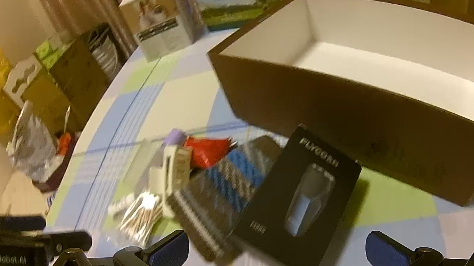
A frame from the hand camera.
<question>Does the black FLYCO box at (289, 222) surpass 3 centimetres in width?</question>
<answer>yes</answer>
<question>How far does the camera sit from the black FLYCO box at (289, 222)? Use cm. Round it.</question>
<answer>From where the picture was taken, the black FLYCO box at (289, 222) is about 21 centimetres away.</answer>
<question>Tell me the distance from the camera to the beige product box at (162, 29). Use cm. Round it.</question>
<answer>The beige product box at (162, 29) is at a depth of 55 centimetres.</answer>
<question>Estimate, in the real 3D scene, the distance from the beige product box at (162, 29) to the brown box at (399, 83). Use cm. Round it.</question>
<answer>The distance of the beige product box at (162, 29) from the brown box at (399, 83) is about 54 centimetres.</answer>
